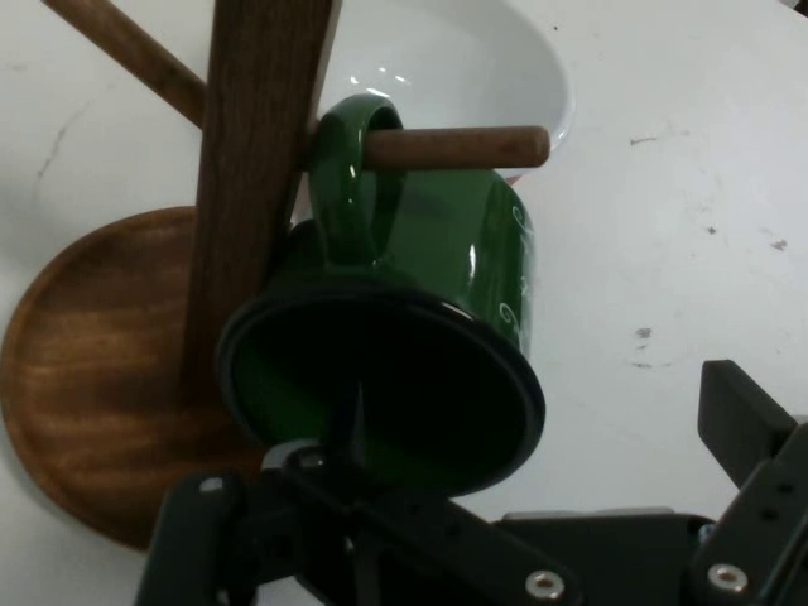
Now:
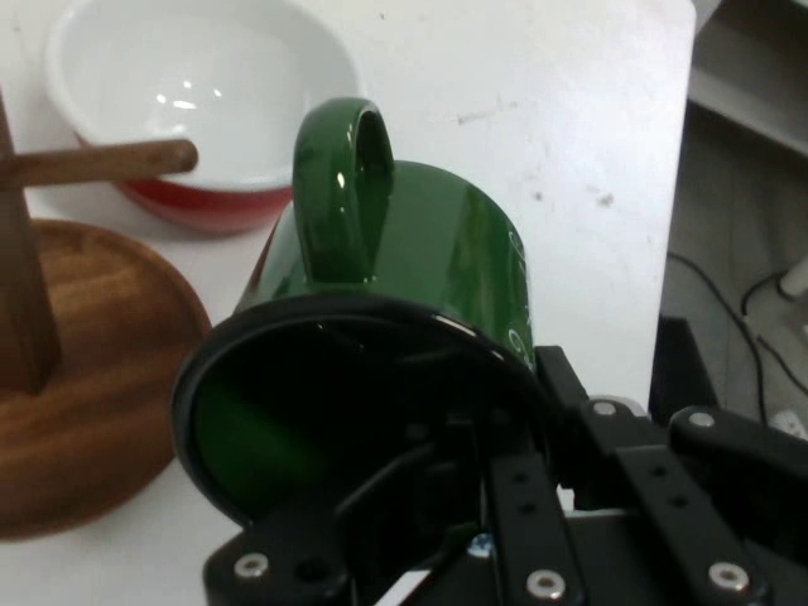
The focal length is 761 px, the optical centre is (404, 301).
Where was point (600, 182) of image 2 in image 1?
[772, 224]
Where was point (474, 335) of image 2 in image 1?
moved
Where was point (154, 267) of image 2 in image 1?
hidden
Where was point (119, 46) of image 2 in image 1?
hidden
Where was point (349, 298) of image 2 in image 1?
moved
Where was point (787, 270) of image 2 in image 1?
out of view
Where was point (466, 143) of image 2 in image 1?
[639, 165]
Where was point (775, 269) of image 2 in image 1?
out of view
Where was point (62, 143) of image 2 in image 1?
hidden
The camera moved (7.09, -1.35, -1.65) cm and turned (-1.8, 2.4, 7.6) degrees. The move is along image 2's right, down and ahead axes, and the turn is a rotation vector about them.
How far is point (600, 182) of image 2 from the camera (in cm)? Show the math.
Match in image 1: (772, 224)
Lens distortion: small
Corrected for the turn = (772, 224) rotated by (1.8, -2.4, -7.6) degrees = (720, 156)
Parallax in x = 720 - 600 = 120 px
Pixels from centre = 720 - 404 = 316 px
Depth = (focal length * move right - pixels from centre * move ahead) / parallax = (761 * 7.09 - 316 * (-1.65)) / 120 = (5395.49 - (-521.4)) / 120 = 5916.89 / 120 = 49.3 cm
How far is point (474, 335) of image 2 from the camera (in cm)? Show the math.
Match in image 1: it moved, so can't triangulate
Estimated depth: about 14.6 cm
